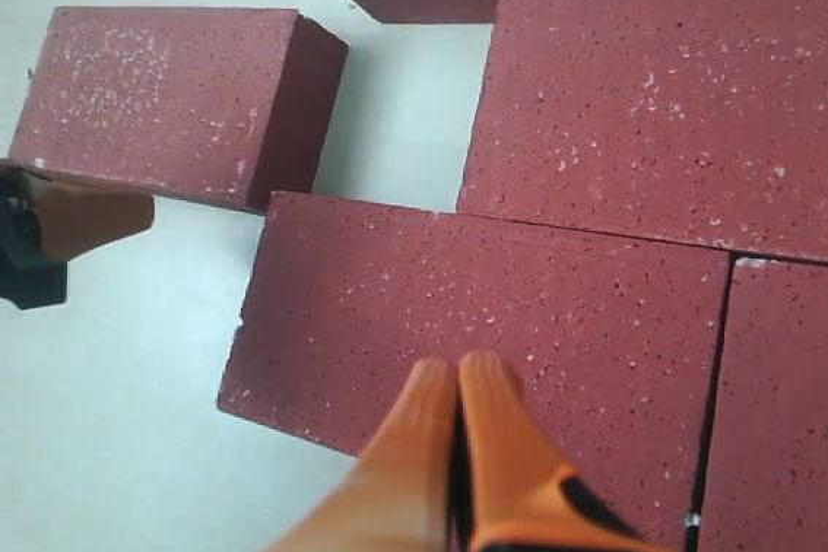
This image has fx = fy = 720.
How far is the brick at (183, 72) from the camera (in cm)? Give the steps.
Actual size ~ 12.2 cm
Edge pixels: (161, 193), (196, 7)
Size in pixels = sqrt((196 - 161)**2 + (193 - 7)**2) = 189 px
Depth = focal length * actual size / size in pixels = 720 * 12.2 / 189 = 46.5 cm
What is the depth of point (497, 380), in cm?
10.5
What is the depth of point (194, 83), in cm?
45.0
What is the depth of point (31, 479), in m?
0.52
